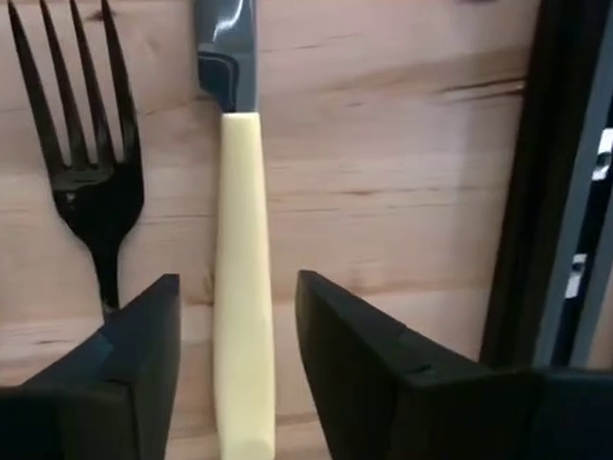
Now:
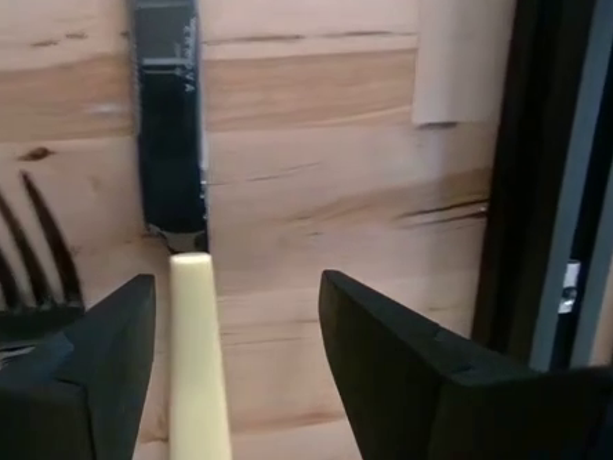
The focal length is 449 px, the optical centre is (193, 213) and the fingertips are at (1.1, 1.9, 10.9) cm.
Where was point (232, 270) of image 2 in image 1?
[278, 137]
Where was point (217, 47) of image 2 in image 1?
out of view
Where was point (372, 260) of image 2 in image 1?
[410, 134]
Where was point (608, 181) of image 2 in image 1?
out of view
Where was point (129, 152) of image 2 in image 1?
[185, 16]
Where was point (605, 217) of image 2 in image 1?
out of view
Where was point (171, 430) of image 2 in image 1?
[217, 307]
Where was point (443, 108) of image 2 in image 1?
out of view
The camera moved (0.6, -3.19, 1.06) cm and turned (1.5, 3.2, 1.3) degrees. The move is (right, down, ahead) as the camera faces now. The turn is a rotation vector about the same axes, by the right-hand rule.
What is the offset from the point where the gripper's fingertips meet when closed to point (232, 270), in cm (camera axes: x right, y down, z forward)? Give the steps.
Same point in image 1: (278, 137)
Lens distortion: small
With the camera's turn undone = (278, 137) rotated by (-1.5, -3.2, -1.3) degrees = (250, 148)
Disparity in y = 148 - 270 = -122 px
Pixels from centre = 148 - 213 = -65 px
Depth = (focal length · move down - pixels from centre · move ahead) / disparity = (449 · (-3.19) - (-65) · 1.06) / (-122) = (-1432.31 - (-68.9)) / (-122) = -1363.41 / (-122) = 11.2 cm
Right of the camera = (x - centre x) · depth / focal length = (232 - 193) · 11.2 / 449 = 1.0 cm
Down from the camera = (y - centre y) · depth / focal length = (270 - 213) · 11.2 / 449 = 1.4 cm
Offset = (right, down, depth) - fingertips = (1.0, 1.4, 11.2) - (1.1, 1.9, 10.9) = (-0.1, -0.5, 0.3) cm
Between the fingers? yes
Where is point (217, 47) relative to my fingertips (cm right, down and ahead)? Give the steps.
Same point in image 1: out of view, so can't triangulate
Estimated depth ≈ 9.7 cm
Right of the camera = (x - centre x) · depth / focal length = (217 - 193) · 9.7 / 449 = 0.5 cm
Down from the camera = (y - centre y) · depth / focal length = (47 - 213) · 9.7 / 449 = -3.6 cm
Offset = (right, down, depth) - fingertips = (0.5, -3.6, 9.7) - (1.1, 1.9, 10.9) = (-0.6, -5.5, -1.2) cm
Between the fingers? no
